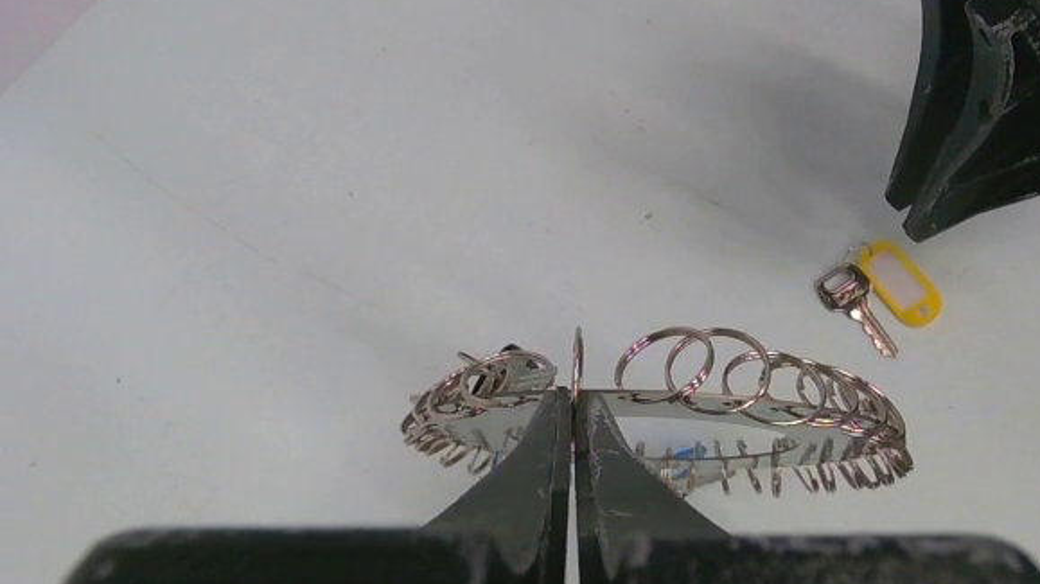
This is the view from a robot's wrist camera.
**Sanity check: how long is the yellow-capped key at 907,292 really?**
~5.0 cm.

**Jaw opening for the yellow-capped key at 907,292?**
~2.6 cm.

**How far off is the yellow-capped key at 907,292 from whoever took this picture?**
~35.6 cm.

**Find the distance between the silver key at 845,290 and the camera.**
~36.0 cm.

